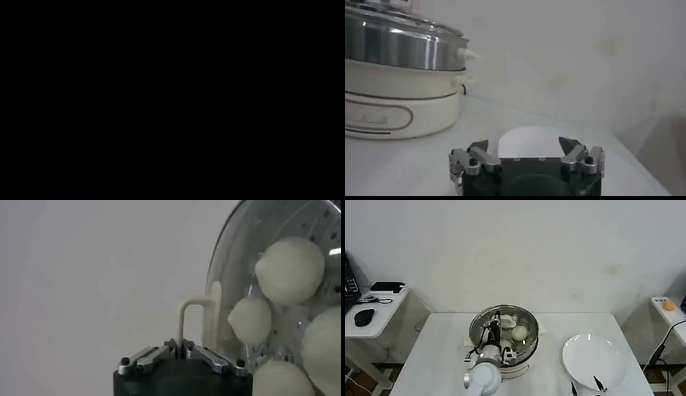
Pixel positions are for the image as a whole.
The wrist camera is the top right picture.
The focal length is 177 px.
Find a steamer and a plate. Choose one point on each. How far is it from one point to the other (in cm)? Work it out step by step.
Steamer: pixel (398, 51), depth ≈ 30.8 cm
Plate: pixel (526, 139), depth ≈ 45.6 cm
Difference in the image plane ≈ 29.9 cm
Depth difference = 45.6 − 30.8 = 14.8 cm
Distance = √(difference in the image plane² + depth difference²) = √(29.9² + 14.8²) = 33.4 cm
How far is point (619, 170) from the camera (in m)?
0.39
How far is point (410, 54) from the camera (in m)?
0.32
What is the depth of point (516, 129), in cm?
47.7
